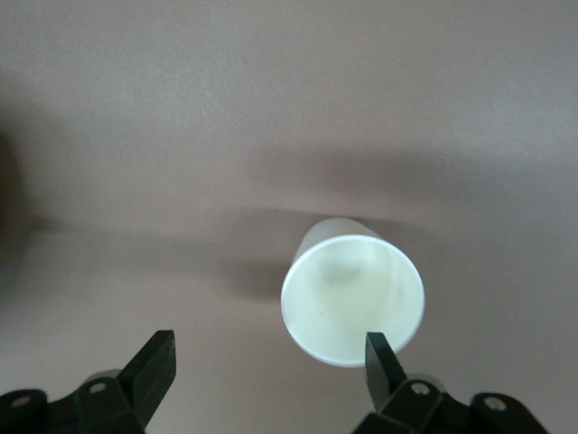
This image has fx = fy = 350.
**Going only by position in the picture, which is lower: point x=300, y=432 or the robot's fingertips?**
point x=300, y=432

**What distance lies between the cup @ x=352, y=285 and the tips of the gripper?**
11.8 centimetres

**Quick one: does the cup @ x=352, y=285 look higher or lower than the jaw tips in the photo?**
higher

